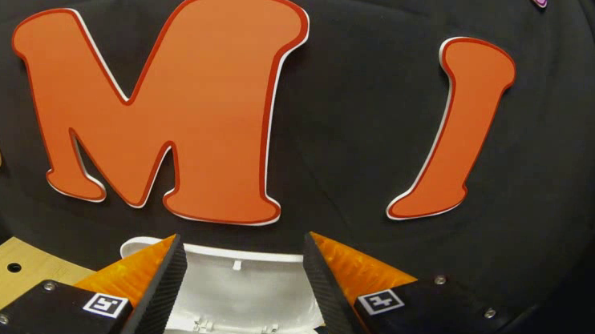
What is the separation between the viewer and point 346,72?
9.12 inches

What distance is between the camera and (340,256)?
128 mm

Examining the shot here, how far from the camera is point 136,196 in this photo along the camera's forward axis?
0.278 meters

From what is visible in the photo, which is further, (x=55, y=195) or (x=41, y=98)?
(x=55, y=195)

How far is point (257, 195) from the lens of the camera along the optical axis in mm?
294

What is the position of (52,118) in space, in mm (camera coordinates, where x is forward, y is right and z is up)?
(198, -290, 54)

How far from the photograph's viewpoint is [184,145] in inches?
9.68

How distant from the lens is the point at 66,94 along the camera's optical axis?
0.187m

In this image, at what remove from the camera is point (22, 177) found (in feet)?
0.818

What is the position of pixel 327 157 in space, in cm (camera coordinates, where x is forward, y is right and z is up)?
(28.6, 3.4, 1.1)

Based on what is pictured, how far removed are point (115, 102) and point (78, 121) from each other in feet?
0.207

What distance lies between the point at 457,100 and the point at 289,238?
304 millimetres

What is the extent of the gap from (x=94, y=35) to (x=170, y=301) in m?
0.271

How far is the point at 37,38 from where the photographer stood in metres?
0.137

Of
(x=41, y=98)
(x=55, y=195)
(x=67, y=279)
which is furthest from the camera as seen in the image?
(x=67, y=279)

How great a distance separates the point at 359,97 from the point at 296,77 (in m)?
0.070

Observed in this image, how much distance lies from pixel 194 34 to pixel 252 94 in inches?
3.33

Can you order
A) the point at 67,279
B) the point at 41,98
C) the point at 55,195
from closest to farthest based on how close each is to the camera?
the point at 41,98, the point at 55,195, the point at 67,279

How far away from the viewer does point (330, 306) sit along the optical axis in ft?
0.311

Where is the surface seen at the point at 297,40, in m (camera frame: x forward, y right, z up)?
(0.204, 0.004, 0.126)

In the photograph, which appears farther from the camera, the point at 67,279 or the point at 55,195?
the point at 67,279

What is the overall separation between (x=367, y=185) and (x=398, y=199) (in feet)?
0.203

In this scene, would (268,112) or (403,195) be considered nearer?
(268,112)
